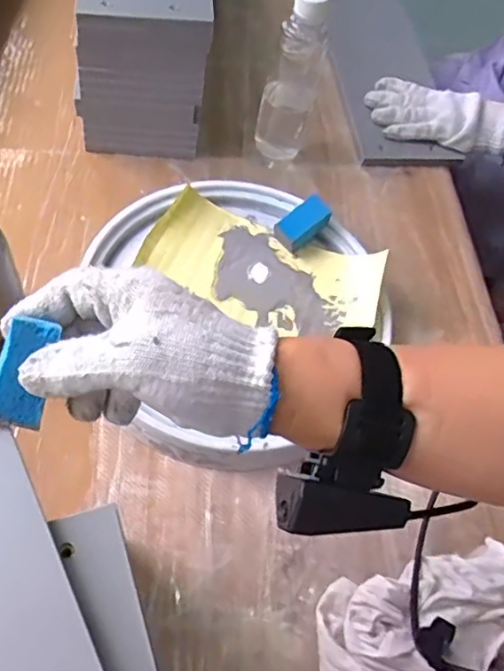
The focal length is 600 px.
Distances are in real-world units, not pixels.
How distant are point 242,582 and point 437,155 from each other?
0.56m

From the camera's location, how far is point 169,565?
0.47 metres

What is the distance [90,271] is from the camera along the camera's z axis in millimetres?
311

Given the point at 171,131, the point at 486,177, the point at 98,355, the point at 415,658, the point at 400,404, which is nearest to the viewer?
the point at 98,355

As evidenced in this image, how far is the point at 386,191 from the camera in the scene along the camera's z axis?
2.379 feet

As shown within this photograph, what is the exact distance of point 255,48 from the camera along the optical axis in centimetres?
83.1

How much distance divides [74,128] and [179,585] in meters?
0.51

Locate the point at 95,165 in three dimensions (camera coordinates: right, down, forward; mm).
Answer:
(-181, -197, 670)

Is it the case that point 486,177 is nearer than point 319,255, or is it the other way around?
point 319,255

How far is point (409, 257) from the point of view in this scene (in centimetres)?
64.9

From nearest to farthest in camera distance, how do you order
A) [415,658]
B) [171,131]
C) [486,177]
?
[415,658]
[171,131]
[486,177]

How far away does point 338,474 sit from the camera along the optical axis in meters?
0.32

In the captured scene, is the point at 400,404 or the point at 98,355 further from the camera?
the point at 400,404

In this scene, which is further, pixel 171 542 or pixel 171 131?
pixel 171 131

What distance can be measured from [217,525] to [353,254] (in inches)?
11.72

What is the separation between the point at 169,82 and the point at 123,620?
1.704 ft

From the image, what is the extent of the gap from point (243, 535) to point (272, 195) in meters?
0.35

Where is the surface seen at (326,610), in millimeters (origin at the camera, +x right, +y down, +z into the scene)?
(55, 207, 461)

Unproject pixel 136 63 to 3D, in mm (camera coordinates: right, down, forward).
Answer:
(-117, -275, 587)

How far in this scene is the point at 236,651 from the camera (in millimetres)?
440

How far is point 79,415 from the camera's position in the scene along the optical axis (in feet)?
1.02

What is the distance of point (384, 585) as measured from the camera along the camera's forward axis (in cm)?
45.3

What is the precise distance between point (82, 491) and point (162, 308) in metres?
0.26
